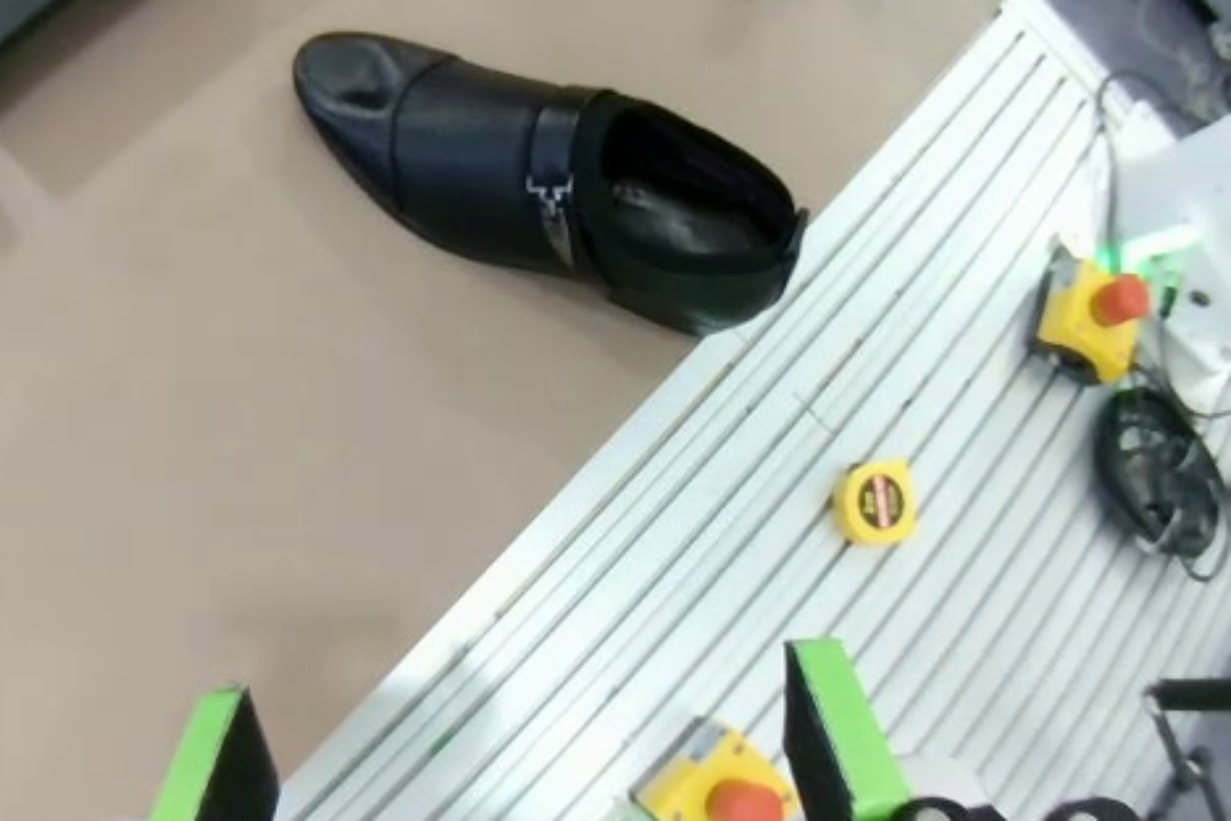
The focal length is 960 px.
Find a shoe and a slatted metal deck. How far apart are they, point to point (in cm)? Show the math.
Shoe: pixel (593, 188), depth ≈ 42.6 cm
Slatted metal deck: pixel (1008, 635), depth ≈ 67.5 cm
Gap in the image plane ≈ 45.3 cm
Depth gap = 67.5 - 42.6 = 24.9 cm
Straight-line distance = √(gap in the image plane² + depth gap²) = √(45.3² + 24.9²) = 51.7 cm
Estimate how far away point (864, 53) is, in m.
0.573
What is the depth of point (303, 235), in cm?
48.1
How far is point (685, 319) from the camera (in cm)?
47.5
